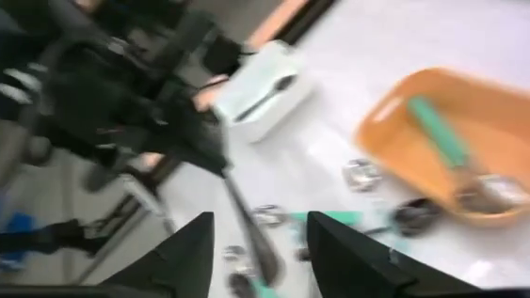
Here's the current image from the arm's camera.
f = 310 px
Is the orange bin at pixel (483, 108) located up or down from the utensil at pixel (489, 193), as seen in the picture?
Options: up | down
up
what side of the gripper is the orange bin at pixel (483, 108) on, horizontally speaking, in this image?
Options: left | right
right
Say the gripper slides left. Does it end up farther from the utensil at pixel (489, 193)?
Options: Yes | No
Yes
